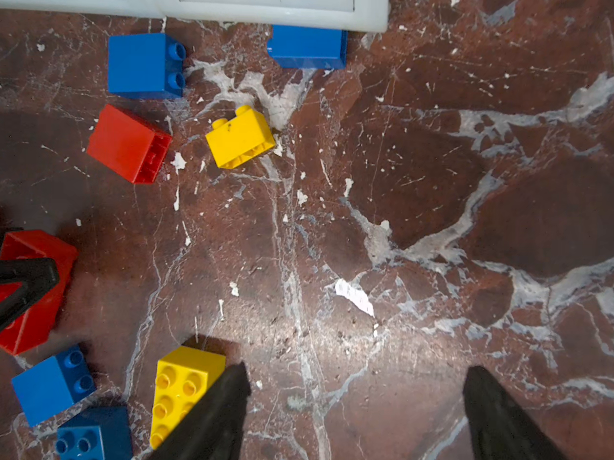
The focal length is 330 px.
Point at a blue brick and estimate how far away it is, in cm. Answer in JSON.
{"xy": [56, 383], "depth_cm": 20.6}
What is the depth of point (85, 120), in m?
0.219
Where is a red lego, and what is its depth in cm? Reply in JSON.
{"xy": [127, 146], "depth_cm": 19.5}
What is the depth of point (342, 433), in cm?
19.1
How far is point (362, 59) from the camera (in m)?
0.187
